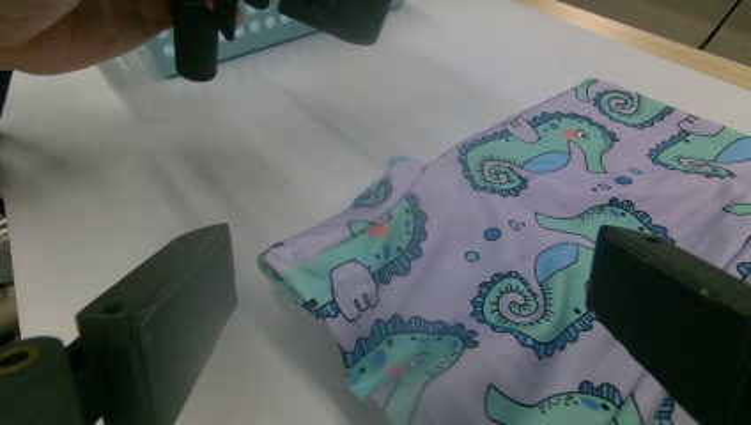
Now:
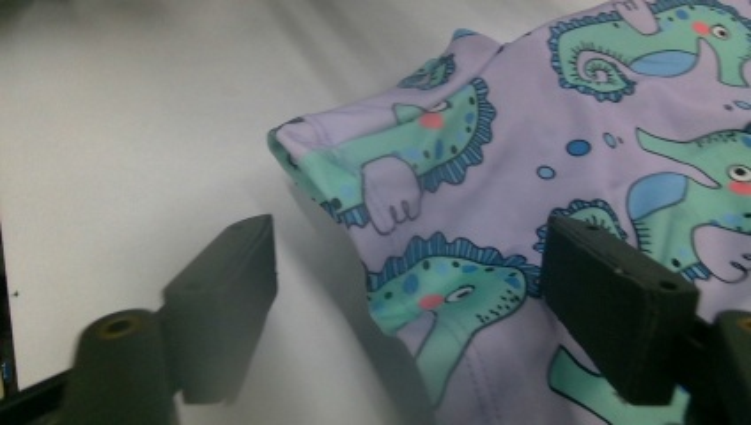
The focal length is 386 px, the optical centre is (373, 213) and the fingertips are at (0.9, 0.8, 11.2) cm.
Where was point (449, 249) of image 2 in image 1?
[406, 326]
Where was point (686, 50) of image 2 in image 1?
[561, 150]
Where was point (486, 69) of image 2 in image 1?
[415, 186]
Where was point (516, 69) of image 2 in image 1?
[438, 182]
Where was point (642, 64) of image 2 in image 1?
[531, 165]
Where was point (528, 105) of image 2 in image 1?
[451, 207]
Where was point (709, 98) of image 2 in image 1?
[582, 184]
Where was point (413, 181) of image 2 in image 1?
[370, 278]
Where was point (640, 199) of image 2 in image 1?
[543, 266]
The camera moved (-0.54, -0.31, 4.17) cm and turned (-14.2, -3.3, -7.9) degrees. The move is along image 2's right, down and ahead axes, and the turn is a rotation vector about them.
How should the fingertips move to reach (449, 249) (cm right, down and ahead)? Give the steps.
Same point in image 1: (406, 326)
Lens distortion: small
Without the rotation = (406, 326) rotated by (14.2, 3.3, 7.9) degrees = (418, 233)
Shift in x = 418 − 449 = -31 px
Pixels from centre = 418 − 373 = 45 px
Depth = (focal length × move right − pixels from centre × move ahead) / shift = (386 × (-0.54) − 45 × 4.17) / (-31) = (-208.44 − 187.65) / (-31) = -396.09 / (-31) = 12.8 cm
Right of the camera = (x − centre x) × depth / focal length = (449 − 373) × 12.8 / 386 = 2.5 cm
Down from the camera = (y − centre y) × depth / focal length = (249 − 213) × 12.8 / 386 = 1.2 cm
Offset = (right, down, depth) − fingertips = (2.5, 1.2, 12.8) − (0.9, 0.8, 11.2) = (1.6, 0.4, 1.6) cm
Between the fingers? maybe
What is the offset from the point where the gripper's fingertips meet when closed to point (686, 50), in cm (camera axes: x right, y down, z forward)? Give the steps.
Same point in image 1: (561, 150)
Lens distortion: small
Without the rotation = (561, 150) rotated by (14.2, 3.3, 7.9) degrees = (618, 74)
Shift in x = 618 − 686 = -68 px
Pixels from centre = 618 − 373 = 245 px
Depth = (focal length × move right − pixels from centre × move ahead) / shift = (386 × (-0.54) − 245 × 4.17) / (-68) = (-208.44 − 1021.65) / (-68) = -1230.09 / (-68) = 18.1 cm
Right of the camera = (x − centre x) × depth / focal length = (686 − 373) × 18.1 / 386 = 14.7 cm
Down from the camera = (y − centre y) × depth / focal length = (50 − 213) × 18.1 / 386 = -7.6 cm
Offset = (right, down, depth) − fingertips = (14.7, -7.6, 18.1) − (0.9, 0.8, 11.2) = (13.8, -8.4, 6.9) cm
Between the fingers? no
